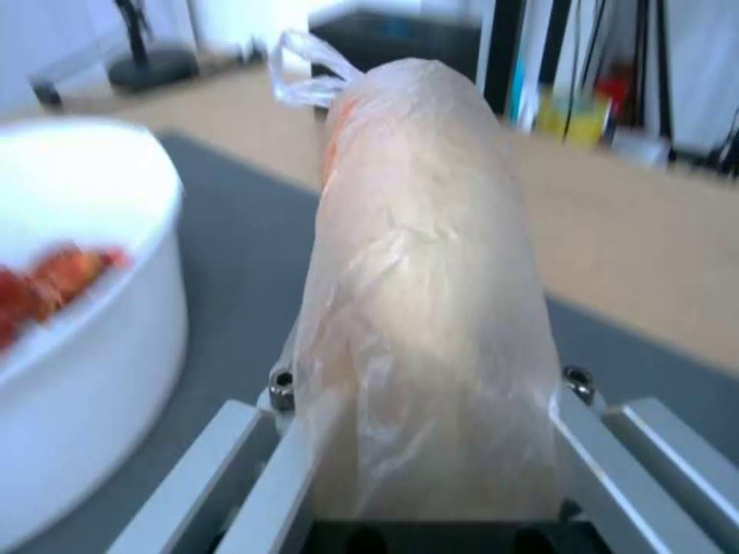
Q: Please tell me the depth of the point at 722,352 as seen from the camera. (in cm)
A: Maybe 25.4 cm.
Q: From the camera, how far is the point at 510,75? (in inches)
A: I'd say 25.7 in.
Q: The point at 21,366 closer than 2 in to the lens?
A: no
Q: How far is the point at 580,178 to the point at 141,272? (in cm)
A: 41.2 cm
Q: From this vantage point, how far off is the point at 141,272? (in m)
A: About 0.190 m.
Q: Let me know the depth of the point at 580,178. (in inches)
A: Estimated at 15.9 in.
